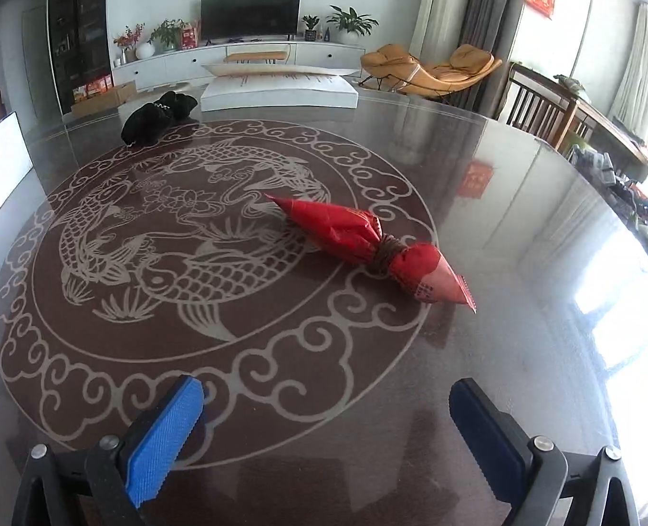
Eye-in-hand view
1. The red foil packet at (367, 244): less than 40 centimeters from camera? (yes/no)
Yes.
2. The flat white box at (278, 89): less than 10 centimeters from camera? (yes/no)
No.
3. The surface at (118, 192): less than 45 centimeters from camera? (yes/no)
Yes.
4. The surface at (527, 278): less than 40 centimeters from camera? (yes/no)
Yes.
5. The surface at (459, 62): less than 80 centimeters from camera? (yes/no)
No.
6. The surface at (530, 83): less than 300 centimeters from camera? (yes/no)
Yes.
